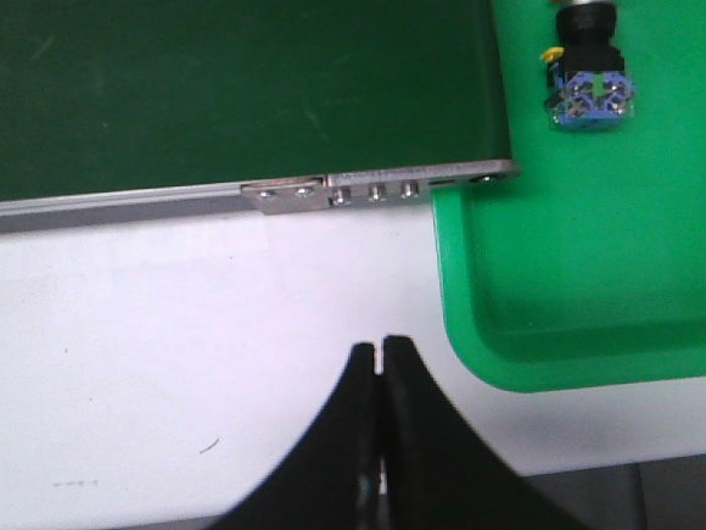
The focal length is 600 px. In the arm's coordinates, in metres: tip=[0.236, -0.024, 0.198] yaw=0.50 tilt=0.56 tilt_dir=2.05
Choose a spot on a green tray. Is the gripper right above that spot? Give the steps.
Green tray: at (615, 265)
Going straight down, the gripper lands at: (384, 362)
Gap right in the picture ≈ 0.118 m
Gap up in the picture ≈ 0.047 m
Picture right, in the arm's axes = (cos(yaw), sin(yaw)) = (cos(0.50), sin(0.50)) = (0.878, 0.479)
Picture up, in the arm's axes = (-sin(yaw), cos(yaw)) = (-0.479, 0.878)
Move = gap right × picture right + gap up × picture up = 0.118 × (0.878, 0.479) + 0.047 × (-0.479, 0.878) = (0.081, 0.098) m
Goal = tip + move = (0.236, -0.024) + (0.081, 0.098) = (0.317, 0.074) m
Length of the move = √(0.081² + 0.098²) = 0.127 m
Lined up (within 0.02 m)? 0.127 ≥ 0.02, so no
